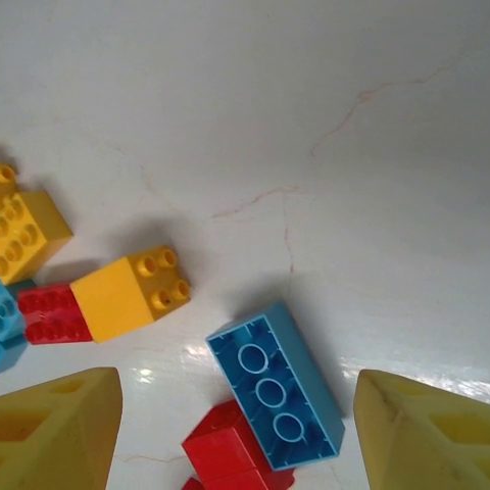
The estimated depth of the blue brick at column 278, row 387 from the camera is 171 millimeters.
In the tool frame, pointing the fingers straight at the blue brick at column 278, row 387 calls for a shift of 17 millimeters right and 59 millimeters down.
